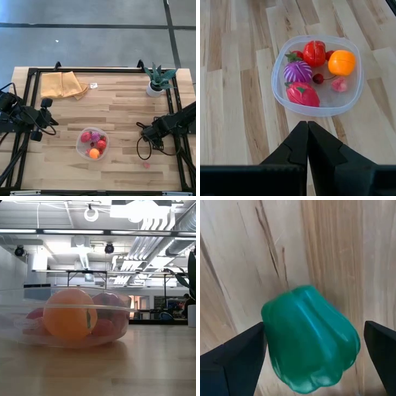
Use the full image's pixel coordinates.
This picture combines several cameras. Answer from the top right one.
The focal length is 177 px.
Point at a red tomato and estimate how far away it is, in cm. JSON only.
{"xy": [315, 53], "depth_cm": 35.5}
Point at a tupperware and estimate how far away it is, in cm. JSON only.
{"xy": [281, 98], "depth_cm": 36.3}
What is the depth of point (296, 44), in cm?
42.9
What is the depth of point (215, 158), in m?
0.34
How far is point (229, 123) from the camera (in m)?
0.37
